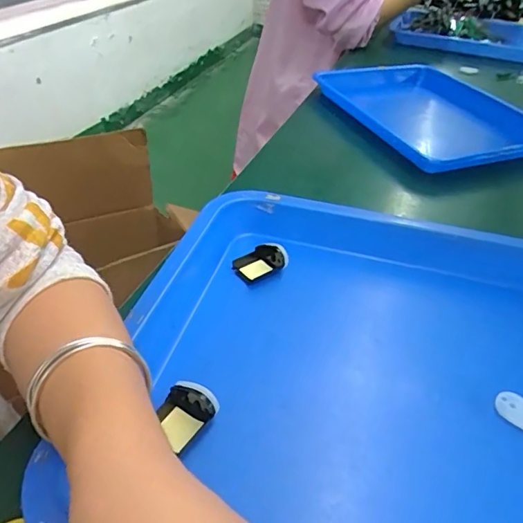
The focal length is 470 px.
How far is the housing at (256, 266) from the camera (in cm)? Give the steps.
Endpoints: (236, 274), (283, 248)
Real size: about 4.9 cm
Size in the image = sqrt((283 - 236)^2 + (274 - 248)^2) = 54 px
Depth = focal length * real size / size in the image = 470 * 4.9 / 54 = 42.6 cm
